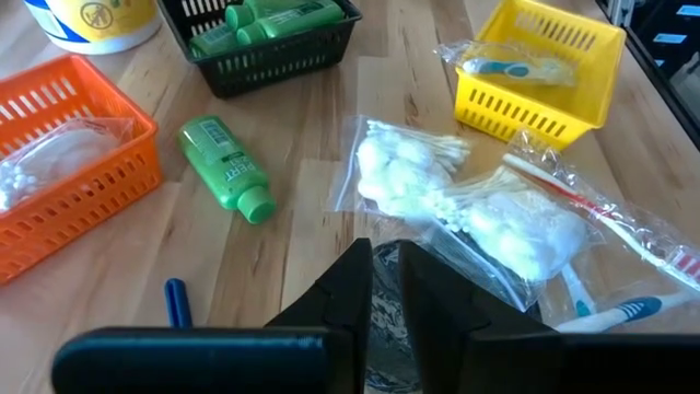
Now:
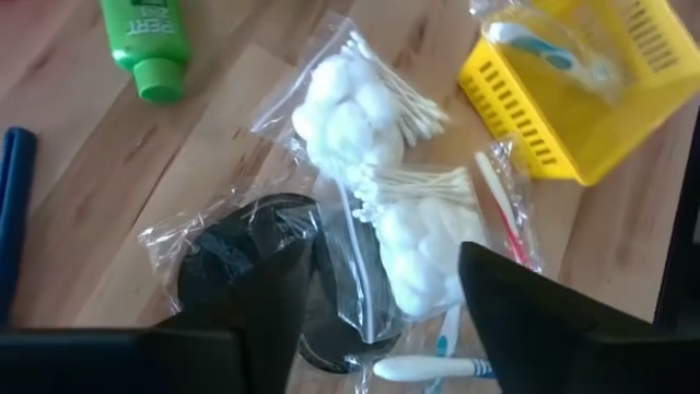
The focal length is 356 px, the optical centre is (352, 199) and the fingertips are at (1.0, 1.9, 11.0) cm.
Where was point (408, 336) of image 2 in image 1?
[547, 302]
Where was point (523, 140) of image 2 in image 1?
[531, 128]
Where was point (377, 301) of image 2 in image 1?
[507, 276]
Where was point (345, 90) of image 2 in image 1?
[387, 153]
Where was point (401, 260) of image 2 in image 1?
[504, 239]
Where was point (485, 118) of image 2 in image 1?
[492, 133]
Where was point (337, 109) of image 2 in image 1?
[389, 168]
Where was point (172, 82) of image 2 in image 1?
[266, 199]
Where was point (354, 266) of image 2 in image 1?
[474, 259]
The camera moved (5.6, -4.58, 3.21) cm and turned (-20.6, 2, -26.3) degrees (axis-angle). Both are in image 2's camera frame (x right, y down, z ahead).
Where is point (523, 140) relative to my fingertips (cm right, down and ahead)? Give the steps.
Same point in image 1: (531, 128)
Lens distortion: small
Corrected for the turn = (531, 128) rotated by (20.6, -2, 26.3) degrees = (577, 84)
Parallax in y = 84 - 140 = -56 px
Pixels from centre = 84 - 199 = -115 px
Depth = (focal length * move down - pixels from centre * move ahead) / parallax = (356 * (-4.58) - (-115) * 3.21) / (-56) = (-1630.48 - (-369.15)) / (-56) = -1261.33 / (-56) = 22.5 cm
Right of the camera = (x - centre x) * depth / focal length = (523 - 352) * 22.5 / 356 = 10.8 cm
Down from the camera = (y - centre y) * depth / focal length = (140 - 199) * 22.5 / 356 = -3.7 cm
From the fingertips = (right, down, depth) - fingertips = (10.8, -3.7, 22.5) - (1.0, 1.9, 11.0) = (9.8, -5.6, 11.5) cm
Between the fingers? no
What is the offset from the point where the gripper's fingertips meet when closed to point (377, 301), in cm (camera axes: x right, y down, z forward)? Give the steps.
Same point in image 1: (507, 276)
Lens distortion: small
Corrected for the turn = (507, 276) rotated by (20.6, -2, 26.3) degrees = (467, 206)
Parallax in y = 206 - 301 = -95 px
Pixels from centre = 206 - 199 = 7 px
Depth = (focal length * move down - pixels from centre * move ahead) / parallax = (356 * (-4.58) - 7 * 3.21) / (-95) = (-1630.48 - 22.47) / (-95) = -1652.95 / (-95) = 17.4 cm
Right of the camera = (x - centre x) * depth / focal length = (377 - 352) * 17.4 / 356 = 1.2 cm
Down from the camera = (y - centre y) * depth / focal length = (301 - 199) * 17.4 / 356 = 5.0 cm
From the fingertips = (right, down, depth) - fingertips = (1.2, 5.0, 17.4) - (1.0, 1.9, 11.0) = (0.2, 3.1, 6.4) cm
Between the fingers? no
